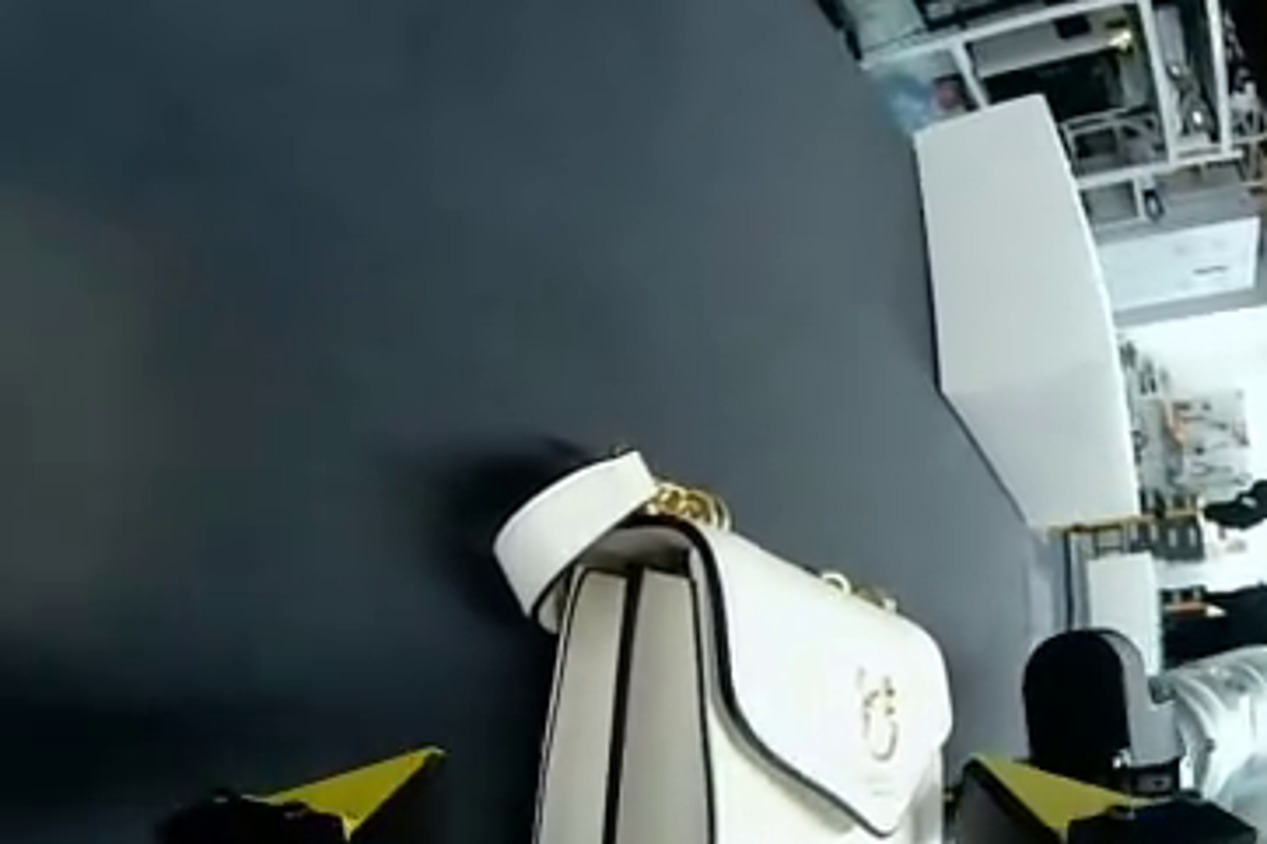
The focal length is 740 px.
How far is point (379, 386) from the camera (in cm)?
17.4
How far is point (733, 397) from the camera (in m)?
0.314
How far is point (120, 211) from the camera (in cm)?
11.6
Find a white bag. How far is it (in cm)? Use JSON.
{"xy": [740, 831], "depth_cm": 17.6}
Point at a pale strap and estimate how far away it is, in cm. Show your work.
Pixel: (551, 534)
Edges: (515, 595), (619, 455)
Span in pixels = √((619 − 515)² + (595 − 455)²) = 174 px
Real span ≈ 4.6 cm
Distance from the camera = focal length × real span / span in pixels = 740 × 4.6 / 174 = 19.6 cm
